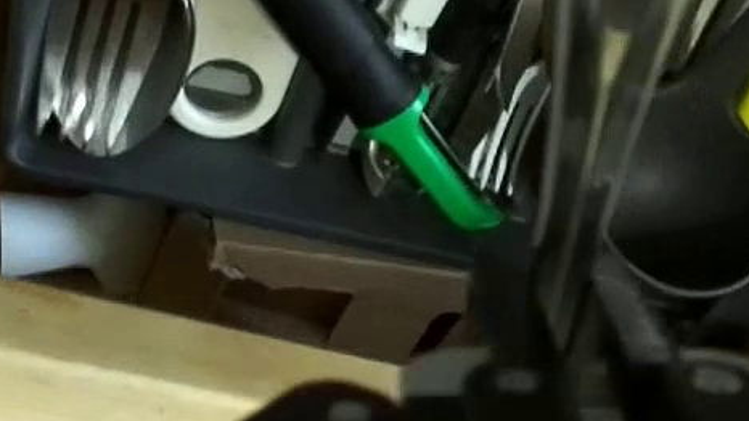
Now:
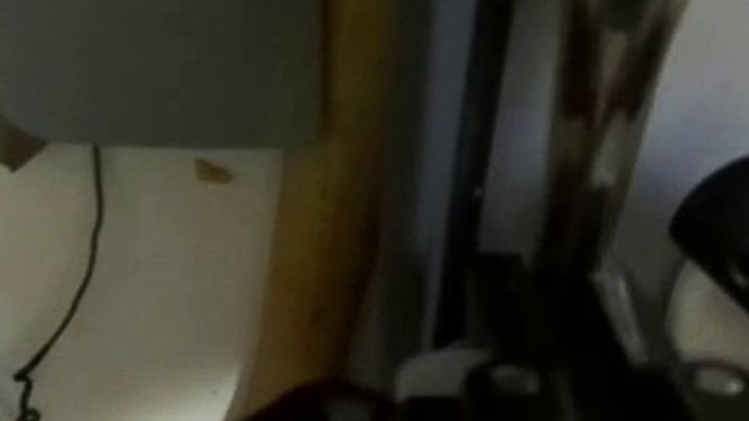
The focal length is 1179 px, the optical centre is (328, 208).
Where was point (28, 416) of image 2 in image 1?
out of view
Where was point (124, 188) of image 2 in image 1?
out of view
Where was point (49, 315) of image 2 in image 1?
out of view
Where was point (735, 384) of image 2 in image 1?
on the gripper
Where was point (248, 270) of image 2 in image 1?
out of view
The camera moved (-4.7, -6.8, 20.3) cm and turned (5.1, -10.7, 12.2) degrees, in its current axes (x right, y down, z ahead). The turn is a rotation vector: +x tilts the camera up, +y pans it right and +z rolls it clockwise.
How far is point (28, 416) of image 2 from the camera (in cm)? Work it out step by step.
Match in image 1: out of view, so can't triangulate
Depth by eye ≈ 24.3 cm
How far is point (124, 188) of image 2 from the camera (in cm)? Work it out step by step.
Match in image 1: out of view, so can't triangulate
Depth by eye ≈ 20.9 cm
